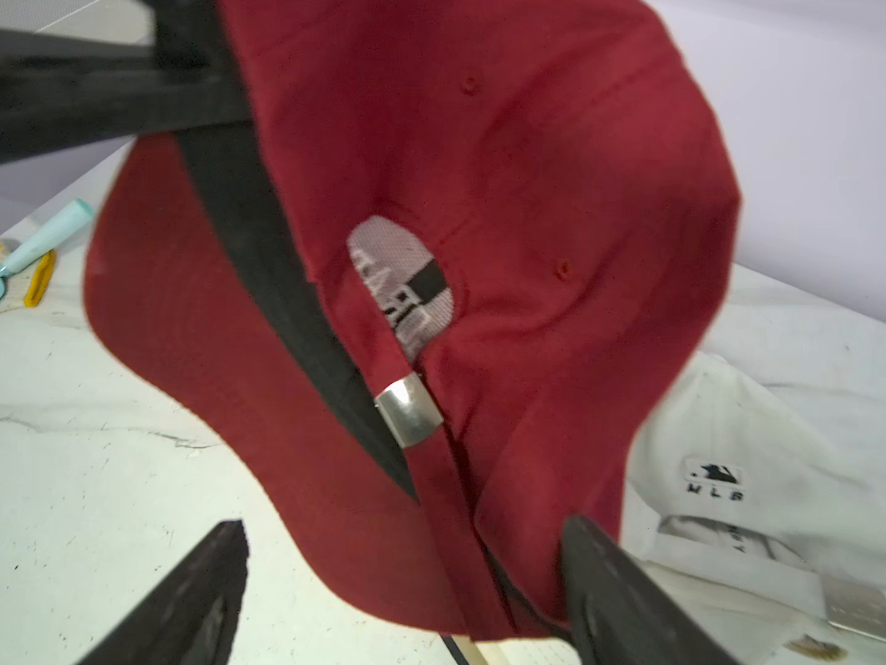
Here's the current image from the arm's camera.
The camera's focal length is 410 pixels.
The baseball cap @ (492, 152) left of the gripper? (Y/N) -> N
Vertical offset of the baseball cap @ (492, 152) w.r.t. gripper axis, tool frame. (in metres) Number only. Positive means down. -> -0.068
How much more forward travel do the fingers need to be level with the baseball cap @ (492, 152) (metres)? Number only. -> 0.081
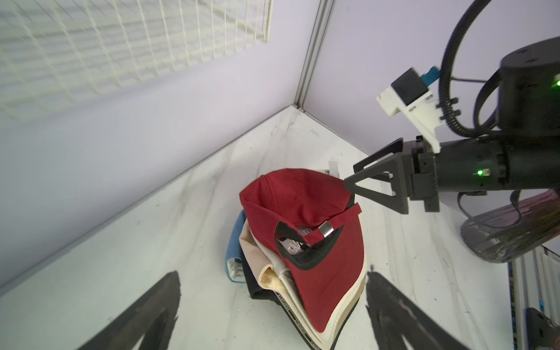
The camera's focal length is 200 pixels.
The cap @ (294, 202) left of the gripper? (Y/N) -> N
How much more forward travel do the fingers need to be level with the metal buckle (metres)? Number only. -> 0.185
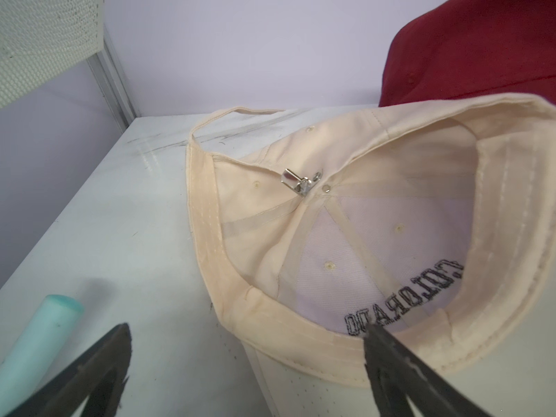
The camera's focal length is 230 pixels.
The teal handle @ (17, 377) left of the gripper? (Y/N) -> Y
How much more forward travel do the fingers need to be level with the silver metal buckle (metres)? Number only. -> 0.101
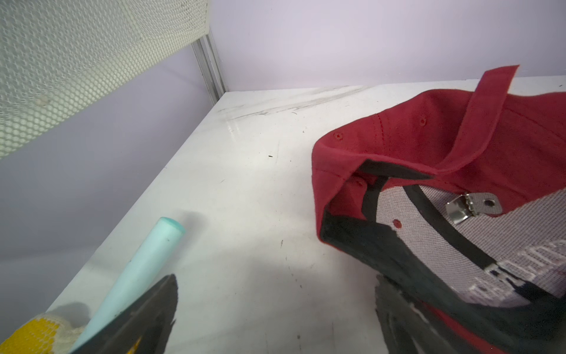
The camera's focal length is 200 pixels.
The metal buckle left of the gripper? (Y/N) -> N
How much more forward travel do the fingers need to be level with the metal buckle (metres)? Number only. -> 0.070
